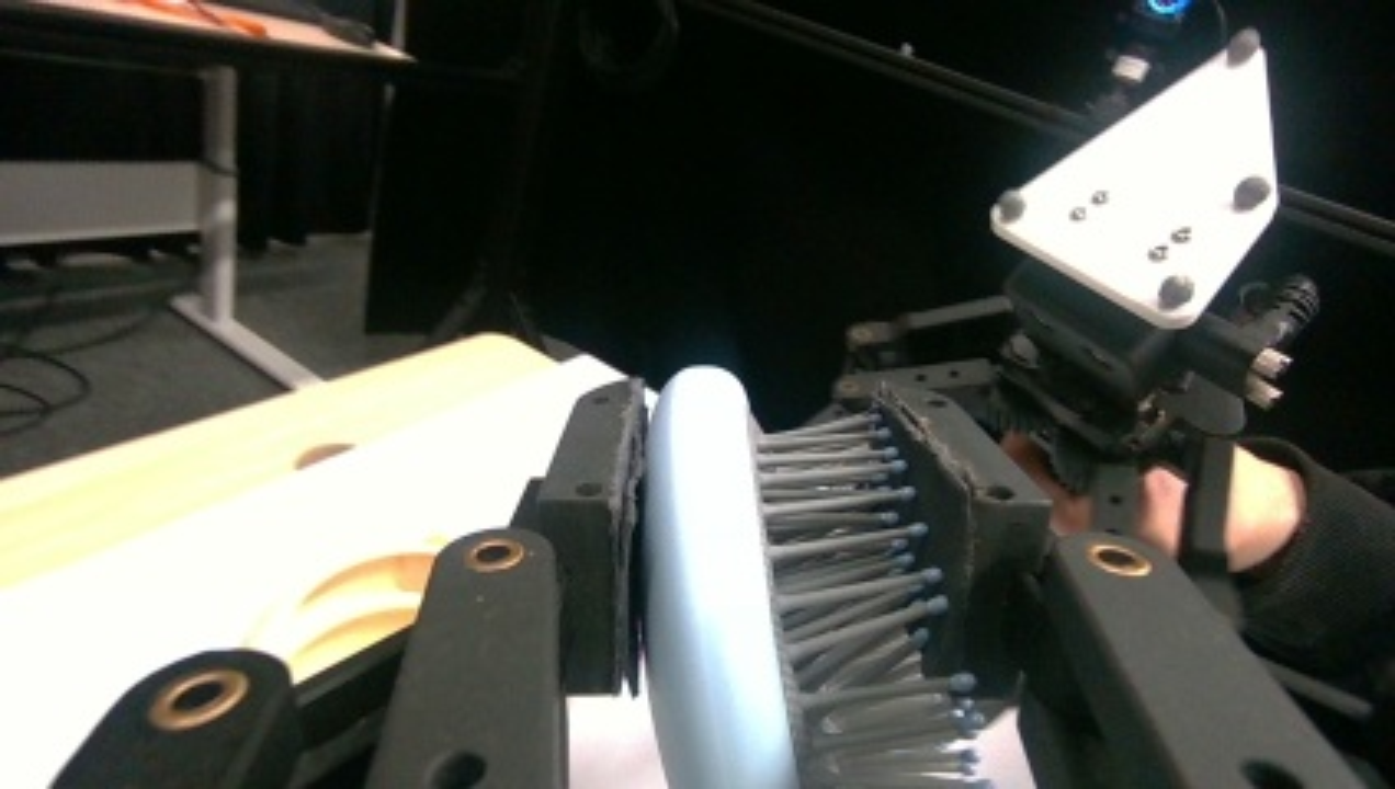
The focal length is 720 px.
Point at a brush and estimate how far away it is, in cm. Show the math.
Pixel: (791, 599)
Edge pixels: (647, 582), (940, 573)
Apparent size = √((940 − 647)² + (582 − 573)²) = 293 px
Real size ≈ 3.5 cm
Distance = focal length × real size / apparent size = 720 × 3.5 / 293 = 8.6 cm
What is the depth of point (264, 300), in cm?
182.9
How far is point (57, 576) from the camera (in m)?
0.311
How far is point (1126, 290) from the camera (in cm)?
15.4
